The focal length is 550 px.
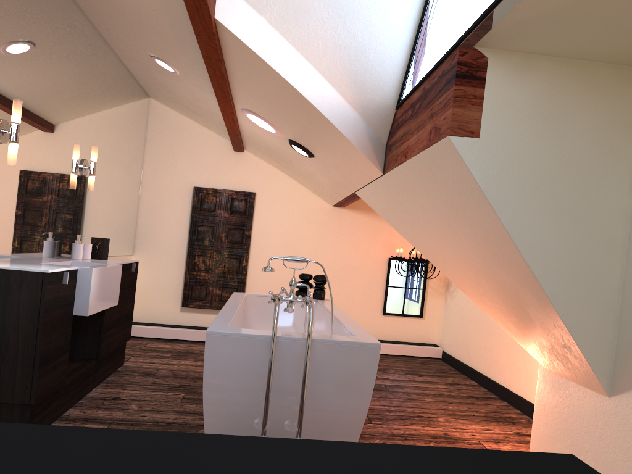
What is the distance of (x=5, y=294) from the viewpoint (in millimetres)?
2580

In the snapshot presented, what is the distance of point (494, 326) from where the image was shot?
4691mm

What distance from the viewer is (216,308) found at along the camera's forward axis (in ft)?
19.0

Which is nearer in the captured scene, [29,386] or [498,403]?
[29,386]

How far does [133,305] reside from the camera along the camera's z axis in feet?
14.5

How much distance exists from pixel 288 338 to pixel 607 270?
1.37 meters

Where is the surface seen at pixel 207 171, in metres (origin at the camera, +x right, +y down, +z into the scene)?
(-1.15, -0.93, 5.83)

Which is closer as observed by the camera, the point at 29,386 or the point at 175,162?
the point at 29,386

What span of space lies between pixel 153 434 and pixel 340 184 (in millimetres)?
3836

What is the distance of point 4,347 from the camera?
2590 mm

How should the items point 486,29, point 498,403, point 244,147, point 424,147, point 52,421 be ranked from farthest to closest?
point 244,147
point 498,403
point 52,421
point 424,147
point 486,29

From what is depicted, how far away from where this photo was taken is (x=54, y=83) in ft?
10.9

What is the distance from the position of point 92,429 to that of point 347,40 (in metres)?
2.55

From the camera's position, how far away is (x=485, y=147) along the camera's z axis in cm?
218

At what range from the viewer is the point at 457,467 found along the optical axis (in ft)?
2.51

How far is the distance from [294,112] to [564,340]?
6.49 ft

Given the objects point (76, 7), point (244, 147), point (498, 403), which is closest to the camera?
point (76, 7)

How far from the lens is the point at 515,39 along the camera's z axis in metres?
2.09

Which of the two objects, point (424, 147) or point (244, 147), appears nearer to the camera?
point (424, 147)

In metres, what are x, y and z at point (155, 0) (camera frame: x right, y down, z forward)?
(-0.81, -1.30, 2.75)

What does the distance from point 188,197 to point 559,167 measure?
4303 millimetres

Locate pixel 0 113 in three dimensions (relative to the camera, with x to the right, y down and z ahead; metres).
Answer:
(-1.57, -0.73, 2.73)

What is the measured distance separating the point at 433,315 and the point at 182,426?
3.64m
